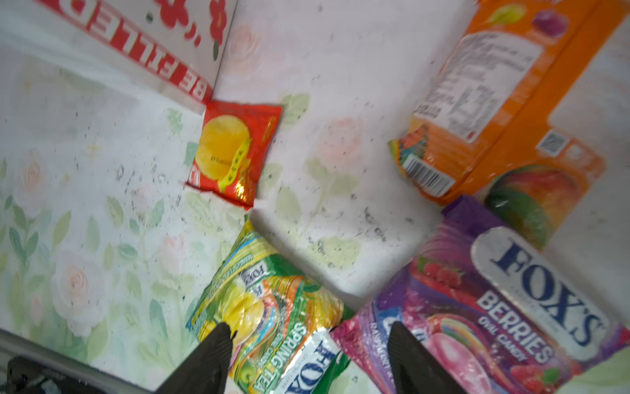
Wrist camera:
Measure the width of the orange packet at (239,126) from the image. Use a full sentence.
The span of the orange packet at (239,126) from edge to edge is 6.9 centimetres.
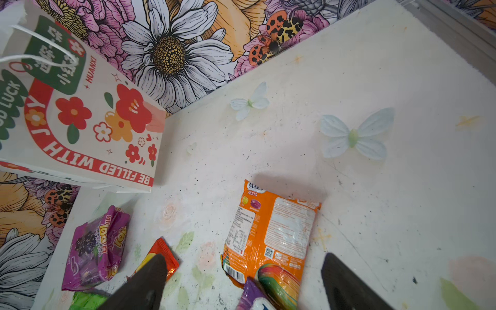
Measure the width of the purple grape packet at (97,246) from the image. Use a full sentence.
The span of the purple grape packet at (97,246) from edge to edge is 13.0 centimetres.
